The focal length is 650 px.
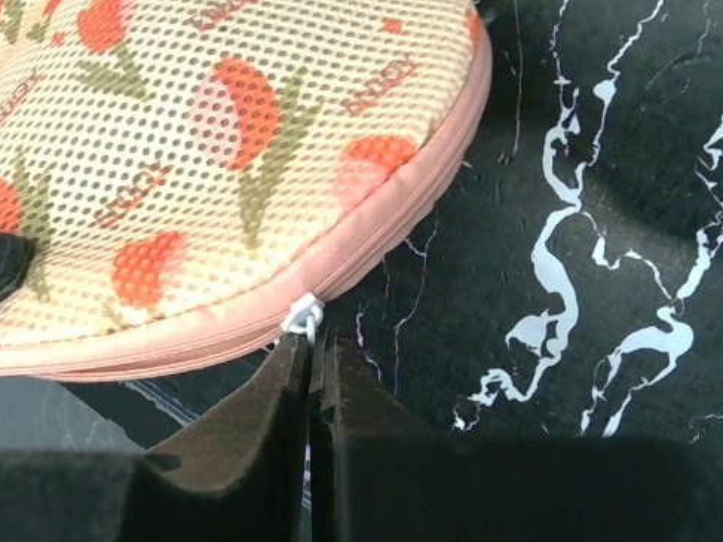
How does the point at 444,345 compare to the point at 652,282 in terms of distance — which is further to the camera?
the point at 444,345

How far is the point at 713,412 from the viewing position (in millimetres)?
232

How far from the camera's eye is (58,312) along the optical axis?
0.142 meters

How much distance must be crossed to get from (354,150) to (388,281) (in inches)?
6.08

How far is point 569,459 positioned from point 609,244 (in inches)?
8.49

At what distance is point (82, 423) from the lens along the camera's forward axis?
47.4cm

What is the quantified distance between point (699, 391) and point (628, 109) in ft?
0.341

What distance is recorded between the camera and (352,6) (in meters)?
0.155

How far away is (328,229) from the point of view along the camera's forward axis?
13.5 cm

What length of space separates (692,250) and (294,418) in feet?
0.561

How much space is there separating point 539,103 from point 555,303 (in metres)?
0.076

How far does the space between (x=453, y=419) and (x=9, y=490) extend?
0.275 metres

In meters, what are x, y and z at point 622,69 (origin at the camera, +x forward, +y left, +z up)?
(0.214, -0.087, 0.067)

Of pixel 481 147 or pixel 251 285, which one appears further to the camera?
pixel 481 147

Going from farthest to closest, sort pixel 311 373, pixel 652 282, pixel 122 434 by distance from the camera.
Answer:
1. pixel 122 434
2. pixel 652 282
3. pixel 311 373

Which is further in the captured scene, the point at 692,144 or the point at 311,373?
the point at 692,144

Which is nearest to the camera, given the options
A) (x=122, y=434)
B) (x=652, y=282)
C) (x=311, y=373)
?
(x=311, y=373)

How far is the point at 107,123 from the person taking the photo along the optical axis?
155 mm

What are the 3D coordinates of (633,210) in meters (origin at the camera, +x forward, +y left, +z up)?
(0.226, -0.095, 0.021)

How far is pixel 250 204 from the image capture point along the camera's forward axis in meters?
0.141

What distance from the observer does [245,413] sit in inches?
3.58

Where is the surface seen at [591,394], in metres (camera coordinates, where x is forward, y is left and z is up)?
(0.255, -0.091, -0.049)

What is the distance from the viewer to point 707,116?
0.673ft
